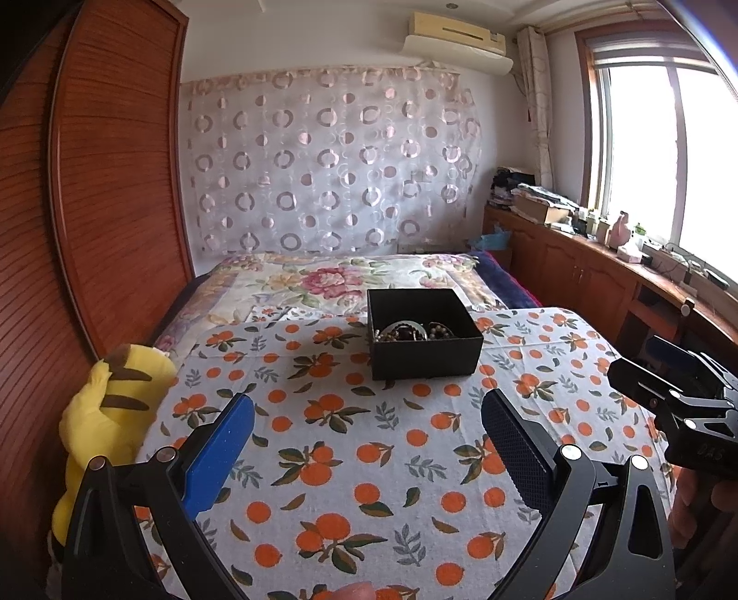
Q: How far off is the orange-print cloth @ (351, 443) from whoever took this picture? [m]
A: Roughly 0.25 m.
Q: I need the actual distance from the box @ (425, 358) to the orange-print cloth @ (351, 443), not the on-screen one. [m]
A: Roughly 0.12 m.
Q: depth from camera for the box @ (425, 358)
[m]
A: Roughly 0.31 m.
